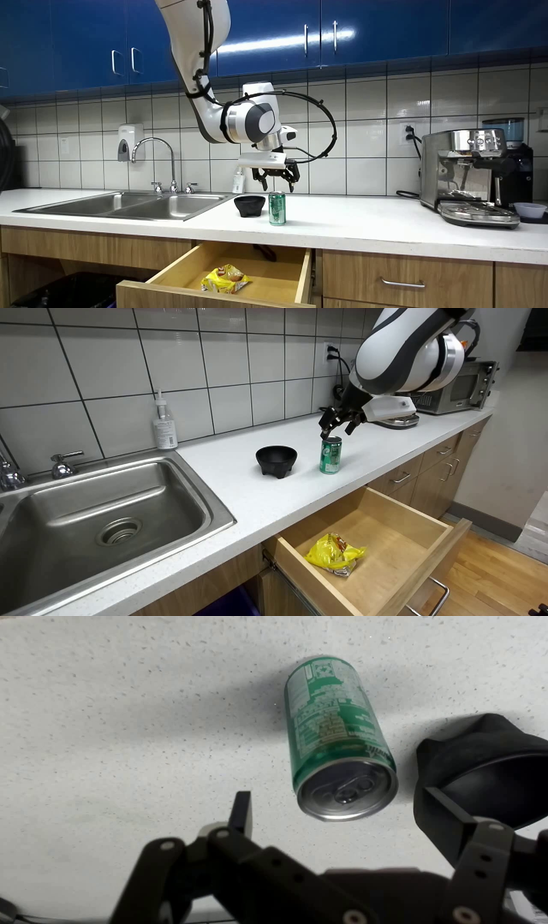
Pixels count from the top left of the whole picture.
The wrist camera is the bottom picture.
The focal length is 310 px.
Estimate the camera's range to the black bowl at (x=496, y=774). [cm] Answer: 27.2 centimetres.
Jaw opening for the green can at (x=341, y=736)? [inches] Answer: 2.0 inches.
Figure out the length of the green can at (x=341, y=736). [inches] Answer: 4.3 inches.
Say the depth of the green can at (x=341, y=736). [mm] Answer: 159 millimetres.
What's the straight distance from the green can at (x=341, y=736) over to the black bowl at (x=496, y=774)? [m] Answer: 0.195 metres.
